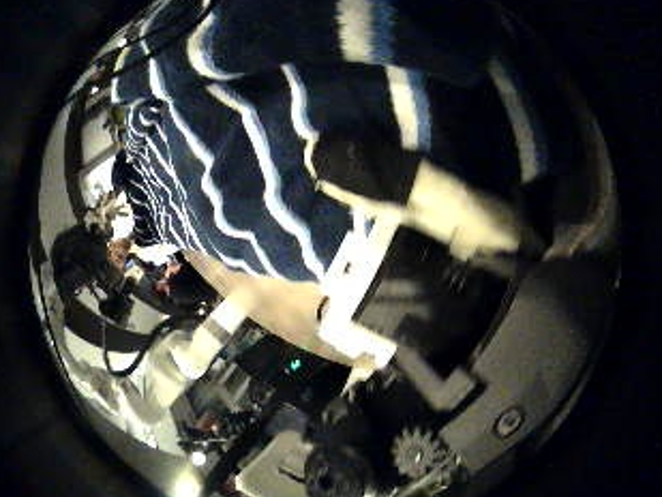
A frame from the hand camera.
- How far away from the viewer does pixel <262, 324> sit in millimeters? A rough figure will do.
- approx. 335 millimetres
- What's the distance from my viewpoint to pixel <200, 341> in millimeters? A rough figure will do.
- approx. 351 millimetres
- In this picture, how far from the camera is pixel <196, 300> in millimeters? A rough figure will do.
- approx. 1218 millimetres
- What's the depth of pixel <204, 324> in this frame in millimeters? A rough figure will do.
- approx. 379 millimetres
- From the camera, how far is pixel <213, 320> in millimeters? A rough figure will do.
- approx. 395 millimetres
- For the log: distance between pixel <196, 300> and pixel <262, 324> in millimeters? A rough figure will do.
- approx. 1483 millimetres
